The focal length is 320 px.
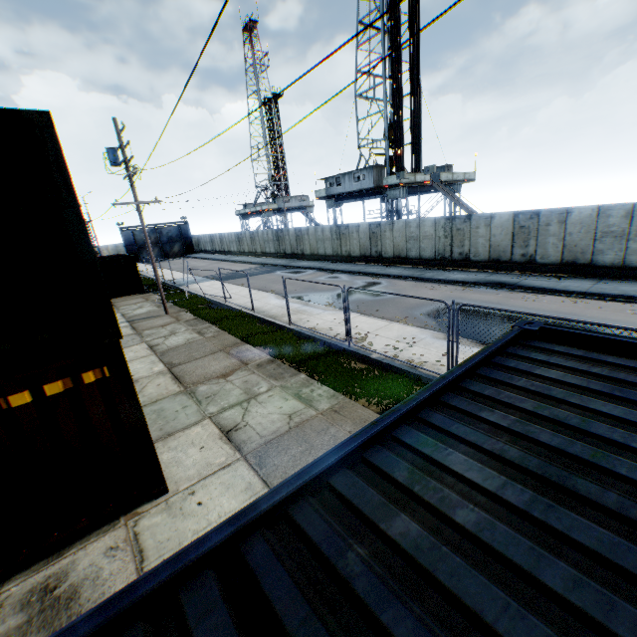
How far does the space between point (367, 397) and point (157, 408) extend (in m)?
5.62

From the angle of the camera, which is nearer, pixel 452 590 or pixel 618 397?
pixel 452 590

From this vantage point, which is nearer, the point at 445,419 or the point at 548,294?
the point at 445,419

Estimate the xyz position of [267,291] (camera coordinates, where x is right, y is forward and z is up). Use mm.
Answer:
(-3583, 22266, 1913)

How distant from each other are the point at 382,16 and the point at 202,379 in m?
9.39

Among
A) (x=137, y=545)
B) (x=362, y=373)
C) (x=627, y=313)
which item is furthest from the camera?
(x=627, y=313)

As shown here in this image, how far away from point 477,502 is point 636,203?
18995 millimetres

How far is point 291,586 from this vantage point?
4.61ft

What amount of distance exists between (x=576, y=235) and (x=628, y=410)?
18.1m

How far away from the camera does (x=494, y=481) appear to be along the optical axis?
181cm

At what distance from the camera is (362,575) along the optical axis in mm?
1416

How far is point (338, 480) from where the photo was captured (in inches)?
76.2

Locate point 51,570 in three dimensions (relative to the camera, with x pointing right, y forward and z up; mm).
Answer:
(-3868, 4609, -3651)

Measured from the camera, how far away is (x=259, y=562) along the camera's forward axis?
152cm

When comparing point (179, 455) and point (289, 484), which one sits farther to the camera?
point (179, 455)

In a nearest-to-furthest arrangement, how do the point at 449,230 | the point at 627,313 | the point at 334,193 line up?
the point at 627,313, the point at 449,230, the point at 334,193

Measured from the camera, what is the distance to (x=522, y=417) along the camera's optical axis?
232cm

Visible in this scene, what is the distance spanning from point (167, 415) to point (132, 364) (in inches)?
182

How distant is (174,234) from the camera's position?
189ft

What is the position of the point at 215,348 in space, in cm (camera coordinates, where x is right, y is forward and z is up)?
(-397, 1227, -117)

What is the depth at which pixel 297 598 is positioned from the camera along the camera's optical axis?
4.46ft

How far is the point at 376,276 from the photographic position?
22953 mm

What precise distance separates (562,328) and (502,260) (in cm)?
1808
